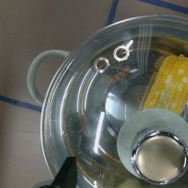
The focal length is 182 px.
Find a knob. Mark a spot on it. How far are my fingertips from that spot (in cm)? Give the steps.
Where the fingertips would meet: at (130, 159), depth ~ 16.0 cm
Knob: at (159, 158), depth ~ 14.0 cm
Forward = object depth - fingertip depth = 14.0 - 16.0 = -2.0 cm
Right of the fingertips ~ 2.1 cm
Down from the fingertips ~ -0.8 cm
Straight-line distance = sqrt(forward**2 + right**2 + down**2) = sqrt((-2.0)**2 + 2.1**2 + (-0.8)**2) = 3.0 cm
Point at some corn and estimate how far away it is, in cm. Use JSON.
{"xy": [173, 84], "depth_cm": 22.8}
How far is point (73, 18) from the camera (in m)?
0.318
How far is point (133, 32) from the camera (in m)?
0.193
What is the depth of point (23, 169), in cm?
37.0
